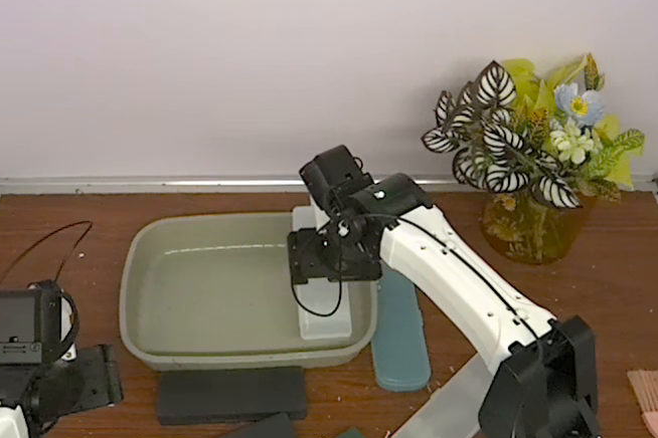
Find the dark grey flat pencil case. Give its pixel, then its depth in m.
(221, 395), 0.987 m
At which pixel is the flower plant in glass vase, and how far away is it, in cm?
(541, 157), 92.1 cm
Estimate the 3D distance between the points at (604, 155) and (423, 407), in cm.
40.1
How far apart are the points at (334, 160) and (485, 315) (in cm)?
25.0
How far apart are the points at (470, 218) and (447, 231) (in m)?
0.49
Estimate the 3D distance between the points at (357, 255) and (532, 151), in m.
0.29
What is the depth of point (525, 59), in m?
1.08
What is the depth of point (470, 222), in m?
1.19
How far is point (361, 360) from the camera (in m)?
1.01
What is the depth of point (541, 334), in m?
0.64
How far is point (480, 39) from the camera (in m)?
1.04
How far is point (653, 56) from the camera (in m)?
1.07
